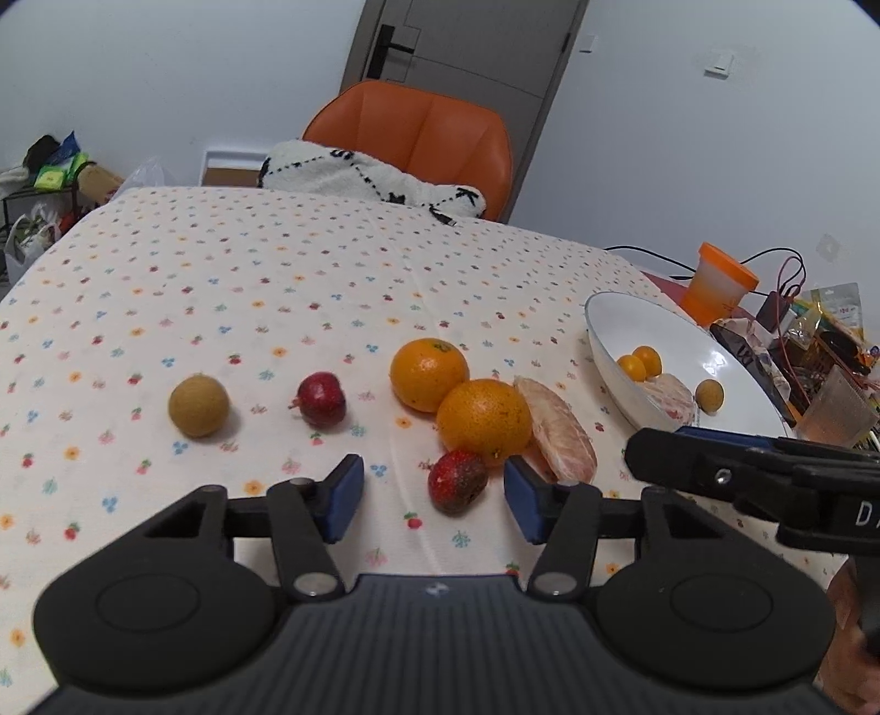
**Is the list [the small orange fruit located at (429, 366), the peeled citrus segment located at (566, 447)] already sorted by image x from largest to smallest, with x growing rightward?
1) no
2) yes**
1)

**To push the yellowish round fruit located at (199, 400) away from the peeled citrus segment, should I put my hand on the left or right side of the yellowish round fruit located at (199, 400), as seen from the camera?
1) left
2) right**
2)

